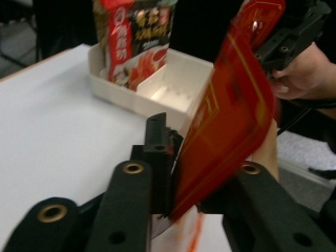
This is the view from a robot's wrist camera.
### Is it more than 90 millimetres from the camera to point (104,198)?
No

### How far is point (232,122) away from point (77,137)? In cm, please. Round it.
34

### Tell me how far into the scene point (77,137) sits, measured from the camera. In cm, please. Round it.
37

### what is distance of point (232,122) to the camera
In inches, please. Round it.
3

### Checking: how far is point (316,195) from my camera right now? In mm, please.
1260

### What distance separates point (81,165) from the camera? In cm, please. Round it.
33

